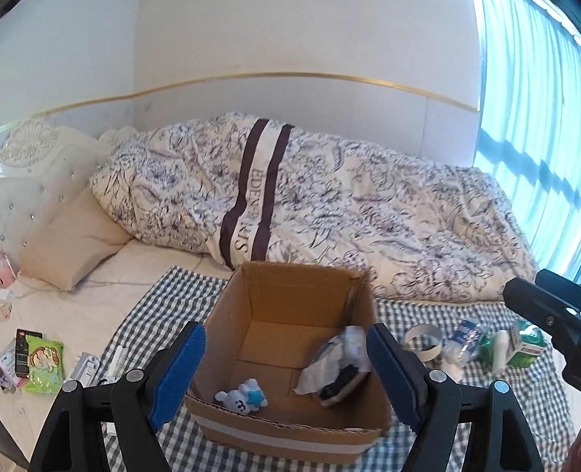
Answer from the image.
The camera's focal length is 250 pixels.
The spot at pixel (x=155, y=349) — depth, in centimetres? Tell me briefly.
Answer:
The estimated depth of the spot at pixel (x=155, y=349) from the camera is 39.4 cm.
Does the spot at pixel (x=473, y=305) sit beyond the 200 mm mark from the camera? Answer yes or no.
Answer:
yes
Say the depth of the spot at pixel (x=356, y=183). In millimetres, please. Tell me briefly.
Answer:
The distance between the lens and the spot at pixel (x=356, y=183) is 784 mm.
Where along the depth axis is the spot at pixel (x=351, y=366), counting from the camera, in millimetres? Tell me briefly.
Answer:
The spot at pixel (x=351, y=366) sits 289 mm from the camera.
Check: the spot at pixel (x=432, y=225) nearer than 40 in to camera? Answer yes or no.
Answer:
yes
